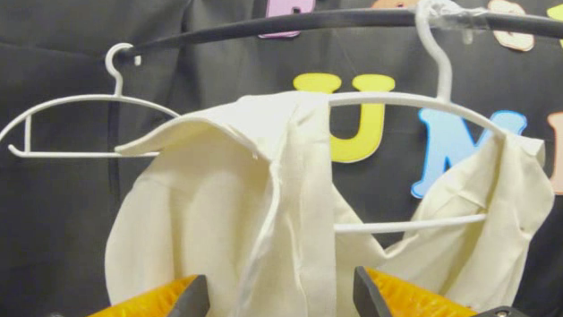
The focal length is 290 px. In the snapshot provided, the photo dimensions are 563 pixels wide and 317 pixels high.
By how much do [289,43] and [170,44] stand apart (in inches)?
27.74

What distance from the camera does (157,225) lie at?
0.138 m

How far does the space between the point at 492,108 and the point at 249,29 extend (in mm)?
783

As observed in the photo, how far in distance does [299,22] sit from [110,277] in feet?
0.917

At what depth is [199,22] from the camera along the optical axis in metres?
1.117

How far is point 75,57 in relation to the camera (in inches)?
28.30

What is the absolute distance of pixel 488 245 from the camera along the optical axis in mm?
194

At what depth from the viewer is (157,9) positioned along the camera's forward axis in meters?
1.002

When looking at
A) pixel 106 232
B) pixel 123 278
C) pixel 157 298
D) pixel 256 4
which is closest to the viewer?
pixel 157 298

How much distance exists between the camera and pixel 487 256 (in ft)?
0.623

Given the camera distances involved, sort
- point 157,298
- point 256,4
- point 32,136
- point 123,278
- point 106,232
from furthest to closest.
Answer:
1. point 256,4
2. point 106,232
3. point 32,136
4. point 123,278
5. point 157,298

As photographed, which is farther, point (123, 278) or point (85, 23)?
point (85, 23)

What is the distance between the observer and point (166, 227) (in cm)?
14.0

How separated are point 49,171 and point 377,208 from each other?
1025 mm

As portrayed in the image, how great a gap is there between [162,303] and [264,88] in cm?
93.5

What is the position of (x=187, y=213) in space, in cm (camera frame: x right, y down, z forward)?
(-4.9, 3.4, 14.2)

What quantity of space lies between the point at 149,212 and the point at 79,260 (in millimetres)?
925

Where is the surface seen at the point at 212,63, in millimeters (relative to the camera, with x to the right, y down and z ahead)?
(-261, -405, 998)

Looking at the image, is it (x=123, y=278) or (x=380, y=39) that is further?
(x=380, y=39)

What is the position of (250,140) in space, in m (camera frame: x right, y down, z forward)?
(-0.013, -0.008, 0.113)

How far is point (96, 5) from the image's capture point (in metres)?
0.747

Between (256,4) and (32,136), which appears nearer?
(32,136)

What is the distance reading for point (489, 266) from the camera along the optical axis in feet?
0.601
